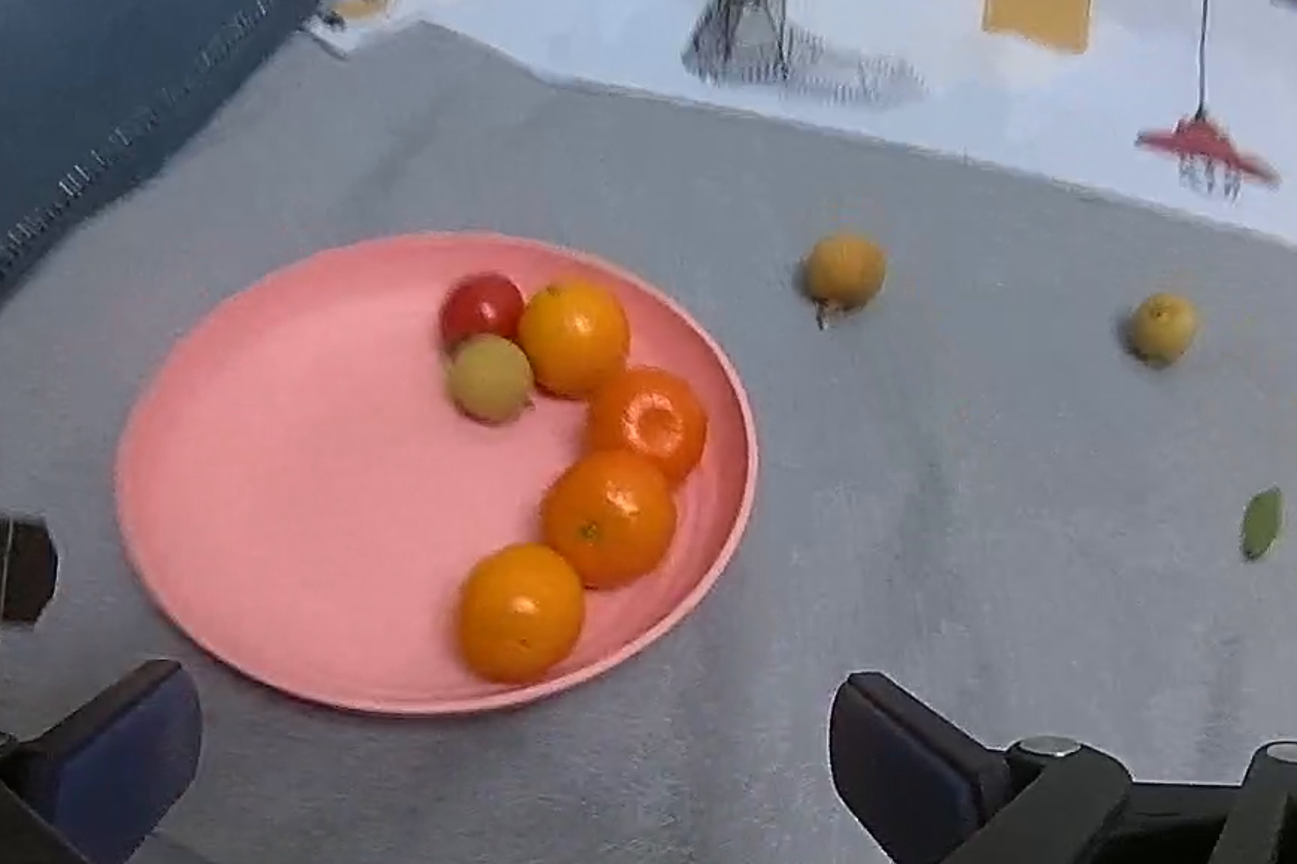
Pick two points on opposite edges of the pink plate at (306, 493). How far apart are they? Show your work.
True size: about 19.9 cm
Edge pixels: (115, 474), (755, 474)
Apparent size = 755 - 115 = 640 px
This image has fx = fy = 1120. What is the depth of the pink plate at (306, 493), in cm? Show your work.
Distance from the camera = focal length * true size / apparent size = 1120 * 19.9 / 640 = 34.8 cm
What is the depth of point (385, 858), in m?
0.275
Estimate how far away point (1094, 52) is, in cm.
52.6
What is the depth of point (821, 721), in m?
0.296
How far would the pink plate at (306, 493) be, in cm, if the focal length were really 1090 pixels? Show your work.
Distance from the camera = focal length * true size / apparent size = 1090 * 19.9 / 640 = 33.9 cm
